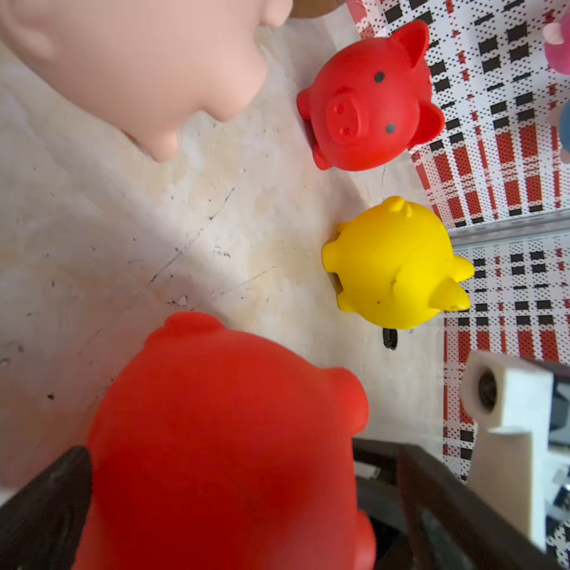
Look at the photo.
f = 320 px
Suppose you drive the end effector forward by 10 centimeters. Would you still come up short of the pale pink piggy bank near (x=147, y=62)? No.
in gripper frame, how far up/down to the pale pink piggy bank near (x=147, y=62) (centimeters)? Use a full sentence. The up/down move of the end effector in its own frame that lines it up with the pale pink piggy bank near (x=147, y=62) is 10.1 centimeters up.
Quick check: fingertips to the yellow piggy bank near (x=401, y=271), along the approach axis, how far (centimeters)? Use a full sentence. The fingertips would draw even with the yellow piggy bank near (x=401, y=271) after a forward move of 18.3 centimeters.
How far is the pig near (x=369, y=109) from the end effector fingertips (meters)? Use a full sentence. The distance separating the pig near (x=369, y=109) from the fingertips is 0.261 meters.
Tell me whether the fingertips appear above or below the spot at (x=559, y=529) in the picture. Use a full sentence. The fingertips appear above the spot at (x=559, y=529) in the picture.
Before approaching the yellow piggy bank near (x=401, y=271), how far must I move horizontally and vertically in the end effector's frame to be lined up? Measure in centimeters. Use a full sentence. The alignment correction needed for the yellow piggy bank near (x=401, y=271) in the gripper's own frame is 13.4 centimeters to the right and 2.7 centimeters down.
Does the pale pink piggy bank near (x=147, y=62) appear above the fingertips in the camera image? Yes.
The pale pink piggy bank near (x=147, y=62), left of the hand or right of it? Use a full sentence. The pale pink piggy bank near (x=147, y=62) lies to the gripper's left.
